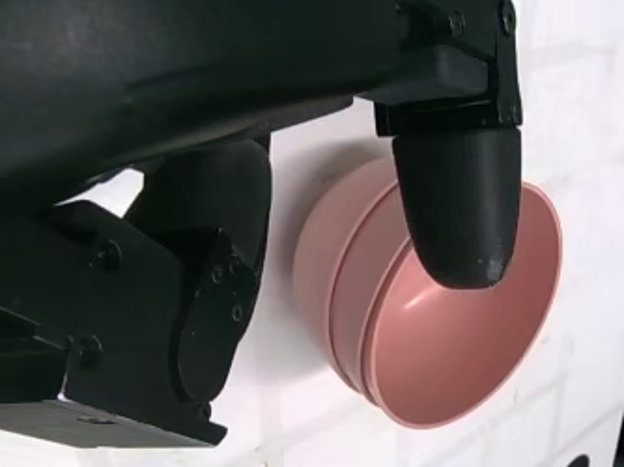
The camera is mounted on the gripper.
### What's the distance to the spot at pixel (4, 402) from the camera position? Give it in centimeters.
9cm.

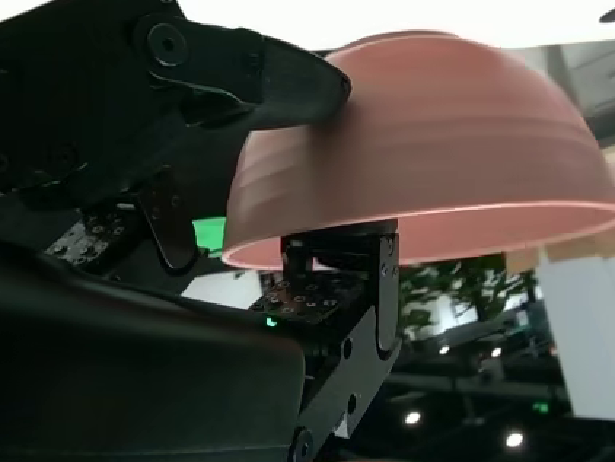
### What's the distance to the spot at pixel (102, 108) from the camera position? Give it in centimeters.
9cm.

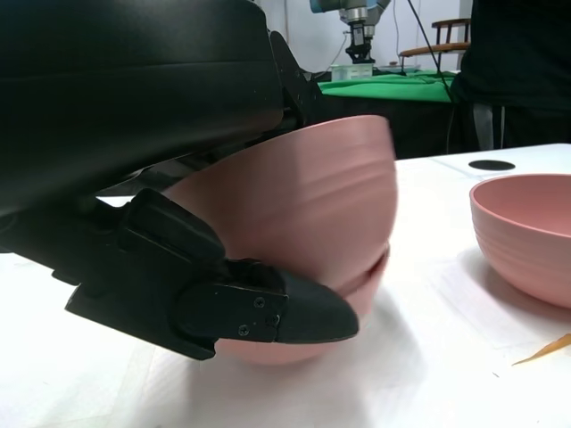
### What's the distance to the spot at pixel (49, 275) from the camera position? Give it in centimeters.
30cm.

